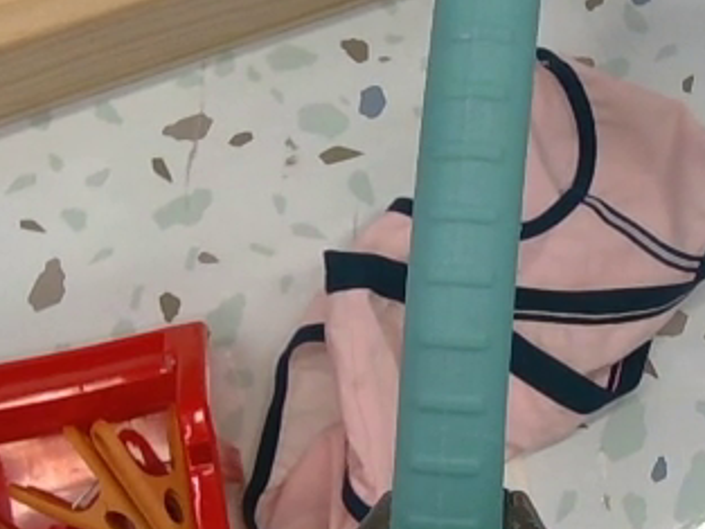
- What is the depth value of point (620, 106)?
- 0.386 m
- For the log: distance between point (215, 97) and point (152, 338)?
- 0.122 m
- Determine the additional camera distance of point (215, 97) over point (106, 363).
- 0.074 m
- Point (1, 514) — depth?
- 0.354 m
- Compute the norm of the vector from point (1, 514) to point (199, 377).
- 0.108 m
